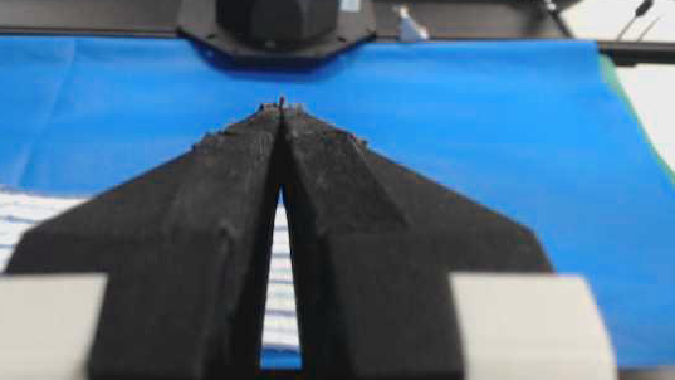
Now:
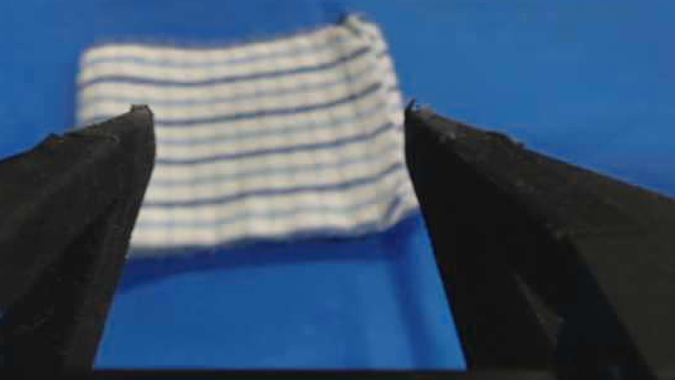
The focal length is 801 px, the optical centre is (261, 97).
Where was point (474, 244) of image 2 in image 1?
on the gripper
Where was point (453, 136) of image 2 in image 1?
on the gripper
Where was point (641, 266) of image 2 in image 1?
on the gripper
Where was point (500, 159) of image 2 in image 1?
on the gripper
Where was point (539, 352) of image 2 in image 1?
on the gripper
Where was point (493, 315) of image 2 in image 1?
on the gripper
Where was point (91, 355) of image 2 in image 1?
on the gripper
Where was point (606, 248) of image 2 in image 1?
on the gripper
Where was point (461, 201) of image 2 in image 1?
on the gripper
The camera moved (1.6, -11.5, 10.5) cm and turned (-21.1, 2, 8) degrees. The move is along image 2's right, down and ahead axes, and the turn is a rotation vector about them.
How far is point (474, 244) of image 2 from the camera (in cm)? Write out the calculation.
Same point in image 1: it moves with the camera, so can't triangulate
Depth ~ 13.7 cm
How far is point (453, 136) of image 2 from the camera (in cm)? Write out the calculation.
Same point in image 1: it moves with the camera, so can't triangulate
Depth ~ 14.0 cm
